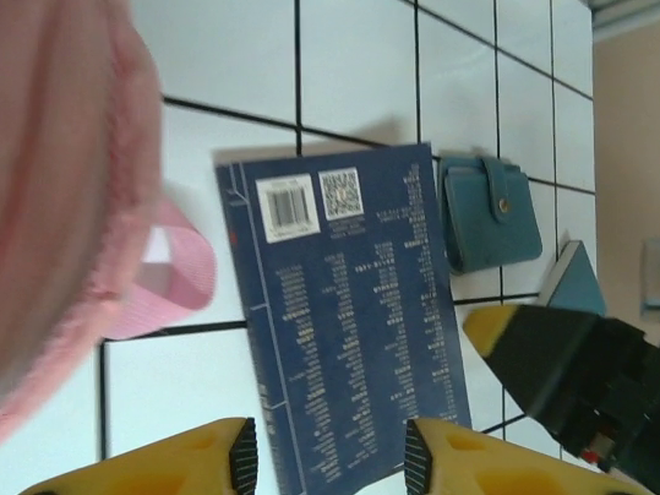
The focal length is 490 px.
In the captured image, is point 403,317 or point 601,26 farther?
point 601,26

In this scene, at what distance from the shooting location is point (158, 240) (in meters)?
0.203

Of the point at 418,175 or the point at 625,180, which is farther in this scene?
the point at 625,180

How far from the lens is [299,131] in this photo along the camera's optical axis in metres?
0.257

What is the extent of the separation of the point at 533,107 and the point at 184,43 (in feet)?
1.069

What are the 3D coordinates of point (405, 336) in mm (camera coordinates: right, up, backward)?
(44, -52, -282)

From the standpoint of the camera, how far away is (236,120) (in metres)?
0.232

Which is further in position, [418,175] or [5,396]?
[418,175]

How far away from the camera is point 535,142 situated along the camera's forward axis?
0.432 meters

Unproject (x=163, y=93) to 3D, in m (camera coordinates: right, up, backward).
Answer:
(-0.071, 0.066, -0.208)

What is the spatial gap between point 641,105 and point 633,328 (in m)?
0.433

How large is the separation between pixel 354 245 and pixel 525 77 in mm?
268

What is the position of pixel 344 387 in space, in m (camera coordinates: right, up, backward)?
(0.008, -0.074, -0.255)

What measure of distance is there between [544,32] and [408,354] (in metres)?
0.344

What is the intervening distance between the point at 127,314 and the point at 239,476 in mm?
132

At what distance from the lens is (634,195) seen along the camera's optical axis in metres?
0.548

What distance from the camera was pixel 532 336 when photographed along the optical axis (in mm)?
246

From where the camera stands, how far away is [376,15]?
0.985 feet

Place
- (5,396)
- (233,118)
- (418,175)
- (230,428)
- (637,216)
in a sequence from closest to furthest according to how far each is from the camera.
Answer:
(230,428) → (5,396) → (233,118) → (418,175) → (637,216)

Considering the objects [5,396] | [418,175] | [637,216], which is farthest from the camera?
[637,216]

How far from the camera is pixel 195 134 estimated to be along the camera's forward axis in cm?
21.8

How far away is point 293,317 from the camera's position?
9.32 inches

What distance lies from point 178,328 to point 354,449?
0.119 m
